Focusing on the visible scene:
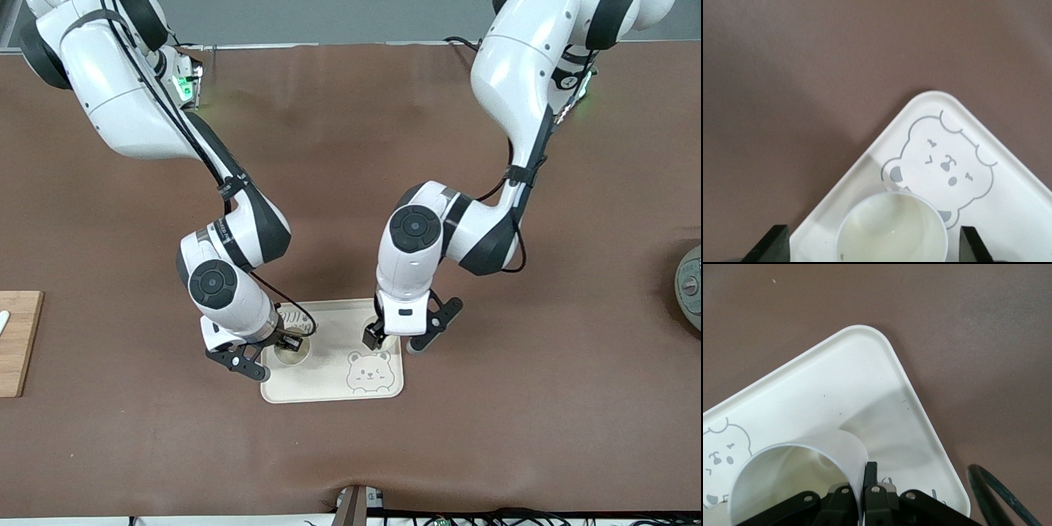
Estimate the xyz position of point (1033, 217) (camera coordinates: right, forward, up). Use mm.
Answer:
(161, 291, -89)

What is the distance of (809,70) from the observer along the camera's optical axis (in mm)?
266

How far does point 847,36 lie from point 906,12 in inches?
2.36

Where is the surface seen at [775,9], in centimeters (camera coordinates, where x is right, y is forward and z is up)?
(-9.0, 26.1, 10.7)

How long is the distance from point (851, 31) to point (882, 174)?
0.442 feet

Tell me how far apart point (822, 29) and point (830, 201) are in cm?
15.5

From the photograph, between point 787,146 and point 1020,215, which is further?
point 1020,215

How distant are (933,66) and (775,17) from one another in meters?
0.150

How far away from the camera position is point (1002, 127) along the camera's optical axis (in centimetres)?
28.7

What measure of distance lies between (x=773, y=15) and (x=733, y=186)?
6.12 inches

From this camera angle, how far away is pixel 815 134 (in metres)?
0.268

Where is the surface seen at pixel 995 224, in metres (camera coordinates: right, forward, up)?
(0.119, 0.286, -0.094)

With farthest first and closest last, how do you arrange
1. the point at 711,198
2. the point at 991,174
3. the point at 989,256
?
the point at 991,174 → the point at 711,198 → the point at 989,256

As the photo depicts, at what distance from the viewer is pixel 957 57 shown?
27.9 centimetres

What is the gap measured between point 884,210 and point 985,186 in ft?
0.340

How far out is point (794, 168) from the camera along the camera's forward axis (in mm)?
268

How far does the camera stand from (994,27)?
28.2 centimetres

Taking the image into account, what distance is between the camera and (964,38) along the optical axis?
279 mm

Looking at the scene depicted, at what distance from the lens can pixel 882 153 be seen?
272 millimetres

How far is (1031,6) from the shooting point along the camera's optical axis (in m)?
0.285

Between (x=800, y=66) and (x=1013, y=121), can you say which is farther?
(x=1013, y=121)

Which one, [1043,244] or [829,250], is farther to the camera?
[1043,244]

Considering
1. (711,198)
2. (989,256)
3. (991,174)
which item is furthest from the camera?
(991,174)
